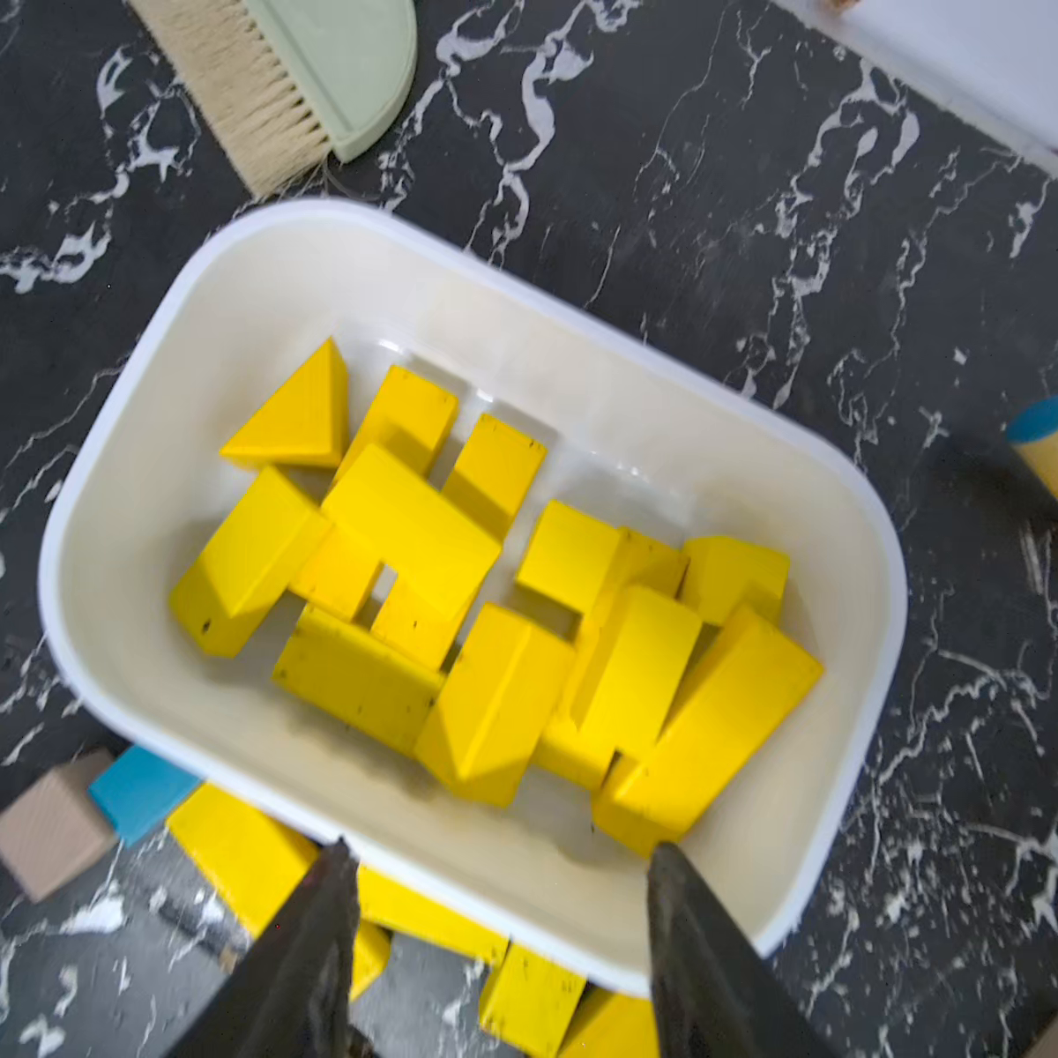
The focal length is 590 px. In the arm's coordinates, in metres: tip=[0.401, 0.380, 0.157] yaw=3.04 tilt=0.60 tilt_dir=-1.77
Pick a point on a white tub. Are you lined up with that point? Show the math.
White tub: pixel (314, 270)
Spot straight below the gripper: (487, 744)
Gap right in the picture ~ -0.060 m
Gap up in the picture ~ 0.146 m
Picture right, in the arm's axes = (cos(yaw), sin(yaw)) = (cos(3.04), sin(3.04)) = (-0.995, 0.101)
Picture up, in the arm's axes = (-sin(yaw), cos(yaw)) = (-0.101, -0.995)
Move = gap right * picture right + gap up * picture up = -0.060 * (-0.995, 0.101) + 0.146 * (-0.101, -0.995) = (0.045, -0.151) m
Goal = tip + move = (0.401, 0.380) + (0.045, -0.151) = (0.446, 0.229) m
Distance to move = sqrt(0.045**2 + (-0.151)**2) = 0.158 m
Lined up (within 0.02 m)? 0.158 >= 0.02, so no
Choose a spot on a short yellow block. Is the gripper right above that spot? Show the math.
Short yellow block: pixel (273, 531)
Spot straight below the gripper: (487, 744)
Gap right in the picture ~ -0.077 m
Gap up in the picture ~ 0.068 m
Picture right, in the arm's axes = (cos(yaw), sin(yaw)) = (cos(3.04), sin(3.04)) = (-0.995, 0.101)
Picture up, in the arm's axes = (-sin(yaw), cos(yaw)) = (-0.101, -0.995)
Move = gap right * picture right + gap up * picture up = -0.077 * (-0.995, 0.101) + 0.068 * (-0.101, -0.995) = (0.070, -0.075) m
Goal = tip + move = (0.401, 0.380) + (0.070, -0.075) = (0.471, 0.305) m
Distance to move = sqrt(0.070**2 + (-0.075)**2) = 0.103 m
Lined up (within 0.02 m)? 0.103 >= 0.02, so no
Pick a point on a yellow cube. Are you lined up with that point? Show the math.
Yellow cube: pixel (338, 670)
Spot straight below the gripper: (487, 744)
Gap right in the picture ~ -0.055 m
Gap up in the picture ~ 0.021 m
Picture right, in the arm's axes = (cos(yaw), sin(yaw)) = (cos(3.04), sin(3.04)) = (-0.995, 0.101)
Picture up, in the arm's axes = (-sin(yaw), cos(yaw)) = (-0.101, -0.995)
Move = gap right * picture right + gap up * picture up = -0.055 * (-0.995, 0.101) + 0.021 * (-0.101, -0.995) = (0.053, -0.026) m
Goal = tip + move = (0.401, 0.380) + (0.053, -0.026) = (0.454, 0.354) m
Distance to move = sqrt(0.053**2 + (-0.026)**2) = 0.059 m
Lined up (within 0.02 m)? 0.059 >= 0.02, so no
